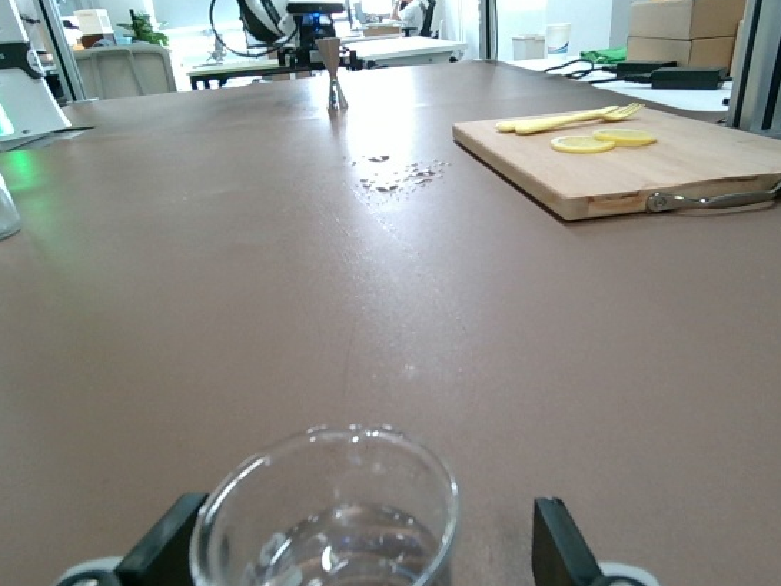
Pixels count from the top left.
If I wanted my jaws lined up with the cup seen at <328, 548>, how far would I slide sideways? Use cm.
1.4 cm left
